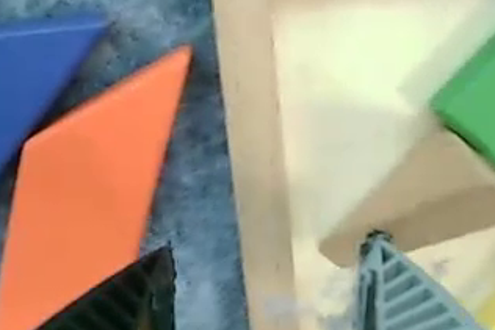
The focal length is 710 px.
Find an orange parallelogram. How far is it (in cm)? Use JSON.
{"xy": [91, 200], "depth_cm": 13.0}
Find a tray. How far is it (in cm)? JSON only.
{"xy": [238, 100], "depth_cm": 12.5}
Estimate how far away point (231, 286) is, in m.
0.144
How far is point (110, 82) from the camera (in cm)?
13.1
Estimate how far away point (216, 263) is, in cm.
14.3
